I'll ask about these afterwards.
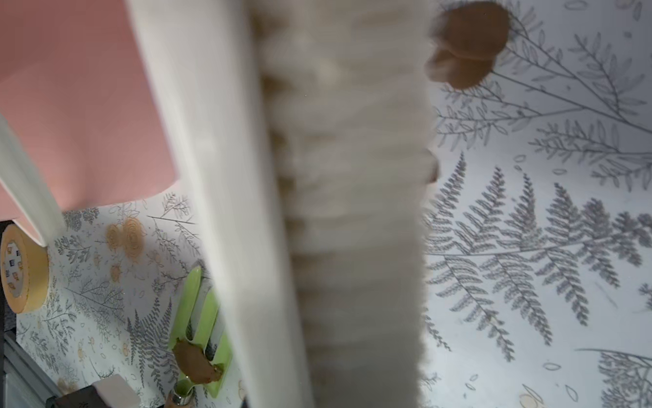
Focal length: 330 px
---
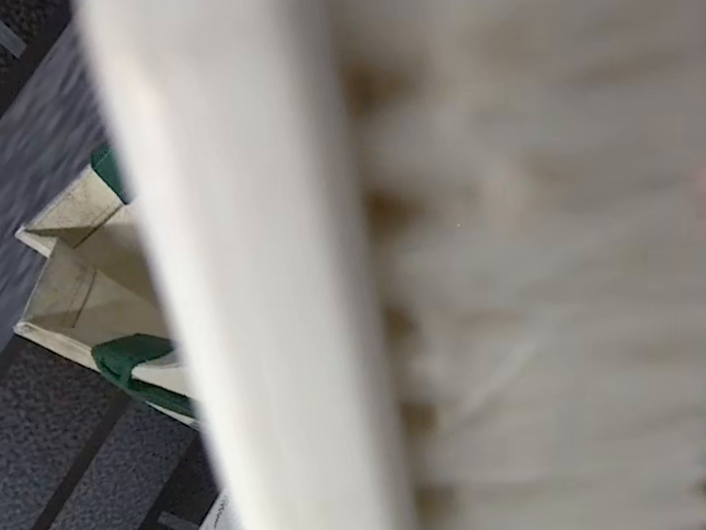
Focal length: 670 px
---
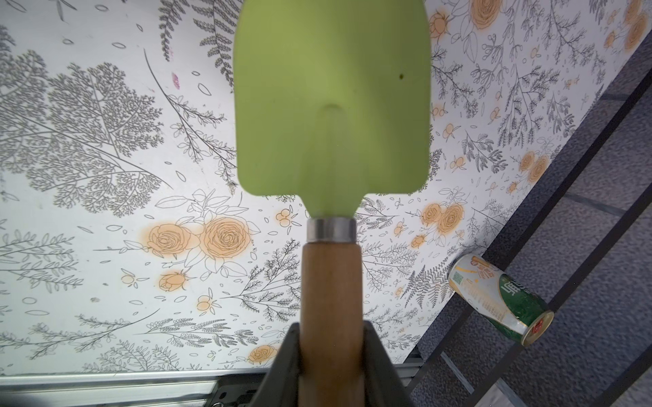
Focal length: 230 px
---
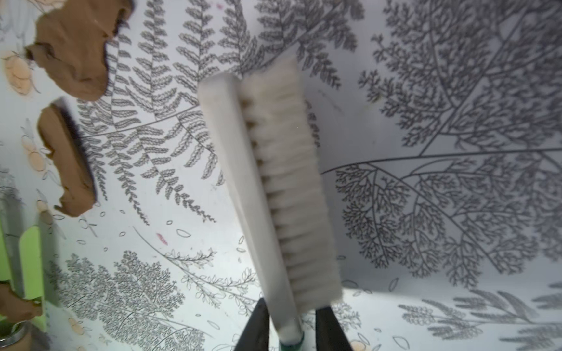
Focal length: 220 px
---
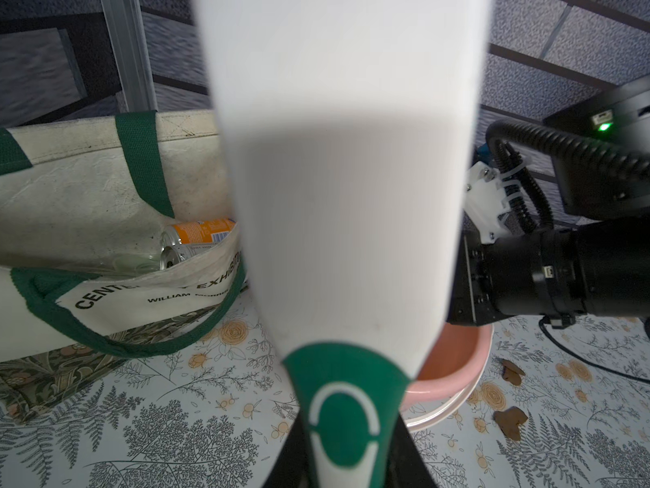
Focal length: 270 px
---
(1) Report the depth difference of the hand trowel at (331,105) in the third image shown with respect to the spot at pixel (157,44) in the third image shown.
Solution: -5.7 cm.
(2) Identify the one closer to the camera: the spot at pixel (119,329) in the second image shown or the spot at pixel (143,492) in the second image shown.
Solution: The spot at pixel (119,329) in the second image shown.
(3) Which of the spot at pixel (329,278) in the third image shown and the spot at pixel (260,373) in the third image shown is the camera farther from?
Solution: The spot at pixel (260,373) in the third image shown.
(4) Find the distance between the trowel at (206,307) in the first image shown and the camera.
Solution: 28.6 cm.
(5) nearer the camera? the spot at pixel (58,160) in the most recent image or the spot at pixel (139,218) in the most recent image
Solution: The spot at pixel (58,160) in the most recent image.
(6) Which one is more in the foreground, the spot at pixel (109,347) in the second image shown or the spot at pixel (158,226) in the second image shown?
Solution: The spot at pixel (158,226) in the second image shown.
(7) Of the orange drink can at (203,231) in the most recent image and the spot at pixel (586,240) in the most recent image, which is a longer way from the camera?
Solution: The orange drink can at (203,231) in the most recent image.
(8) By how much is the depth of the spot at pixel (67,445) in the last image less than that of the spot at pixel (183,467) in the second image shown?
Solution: 33.3 cm.
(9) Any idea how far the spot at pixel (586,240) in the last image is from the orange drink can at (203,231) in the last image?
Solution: 44.6 cm.
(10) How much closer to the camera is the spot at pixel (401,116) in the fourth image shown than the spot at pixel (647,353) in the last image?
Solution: 45.3 cm.
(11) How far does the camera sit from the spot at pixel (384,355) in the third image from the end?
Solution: 7.4 cm.
